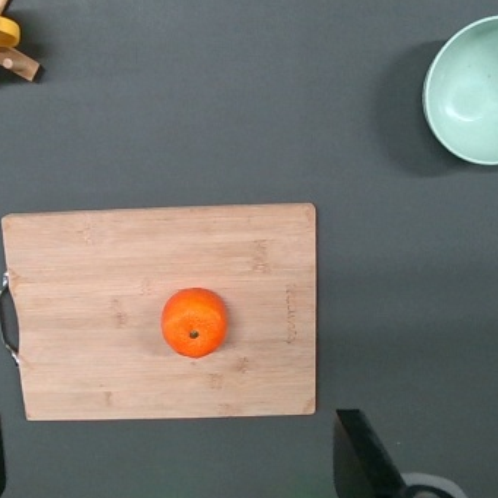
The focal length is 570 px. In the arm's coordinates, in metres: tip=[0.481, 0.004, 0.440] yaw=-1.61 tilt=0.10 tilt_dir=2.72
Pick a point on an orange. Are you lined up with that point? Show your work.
Orange: at (193, 322)
Going straight down, the gripper lands at: (212, 216)
Error right in the picture ≈ -0.019 m
Error up in the picture ≈ -0.096 m
Picture right, in the arm's axes = (cos(yaw), sin(yaw)) = (cos(-1.61), sin(-1.61)) = (-0.039, -0.999)
Picture up, in the arm's axes = (-sin(yaw), cos(yaw)) = (0.999, -0.039)
Move = error right × picture right + error up × picture up = -0.019 × (-0.039, -0.999) + (-0.096) × (0.999, -0.039) = (-0.095, 0.023) m
Goal = tip + move = (0.481, 0.004) + (-0.095, 0.023) = (0.386, 0.027) m
Distance to move = √((-0.095)² + 0.023²) = 0.098 m
Lined up (within 0.02 m)? 0.098 ≥ 0.02, so no
